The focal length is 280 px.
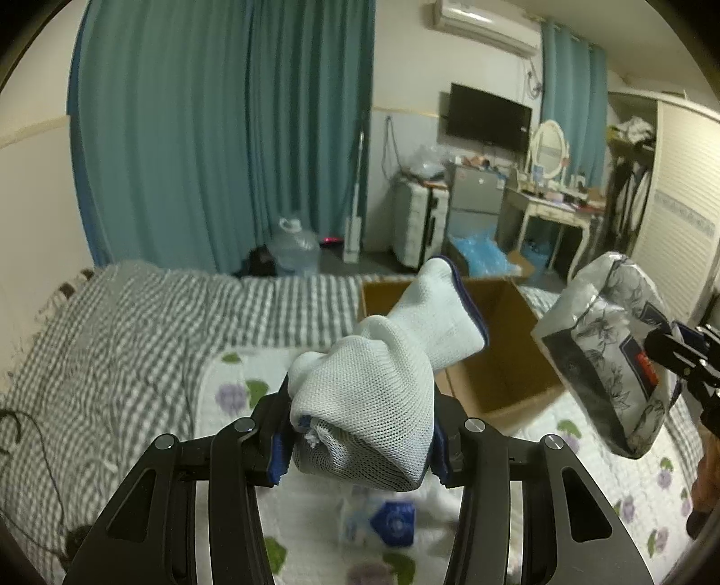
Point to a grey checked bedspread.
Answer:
[113, 338]

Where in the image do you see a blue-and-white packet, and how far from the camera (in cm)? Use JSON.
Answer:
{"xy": [383, 522], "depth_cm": 20.7}

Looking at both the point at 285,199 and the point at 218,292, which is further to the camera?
the point at 285,199

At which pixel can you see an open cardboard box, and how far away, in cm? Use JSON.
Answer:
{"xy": [495, 360], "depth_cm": 38.4}

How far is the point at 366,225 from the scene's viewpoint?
217.3cm

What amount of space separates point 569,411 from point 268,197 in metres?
2.23

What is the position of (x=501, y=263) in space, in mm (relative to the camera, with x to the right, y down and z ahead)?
(829, -224, 1444)

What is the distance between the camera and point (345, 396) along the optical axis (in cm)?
7.6

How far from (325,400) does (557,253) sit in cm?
286.7

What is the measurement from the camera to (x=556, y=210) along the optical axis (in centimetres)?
161.7

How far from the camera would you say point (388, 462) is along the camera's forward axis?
7.2 cm

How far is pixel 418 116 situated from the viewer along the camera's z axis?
5.505 ft

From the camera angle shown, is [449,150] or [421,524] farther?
[449,150]

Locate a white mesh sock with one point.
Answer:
(383,383)

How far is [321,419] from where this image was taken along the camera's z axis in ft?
0.24

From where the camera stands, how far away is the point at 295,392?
89 mm

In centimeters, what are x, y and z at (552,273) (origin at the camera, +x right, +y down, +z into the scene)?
(182.1, -27.0, 211.8)

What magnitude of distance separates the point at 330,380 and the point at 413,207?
68.84 inches

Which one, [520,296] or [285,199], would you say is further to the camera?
[285,199]

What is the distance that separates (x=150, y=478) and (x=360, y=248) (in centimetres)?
228.4

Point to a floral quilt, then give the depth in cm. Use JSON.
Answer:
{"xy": [234, 387], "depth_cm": 33.0}

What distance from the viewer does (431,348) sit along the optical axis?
12.2cm
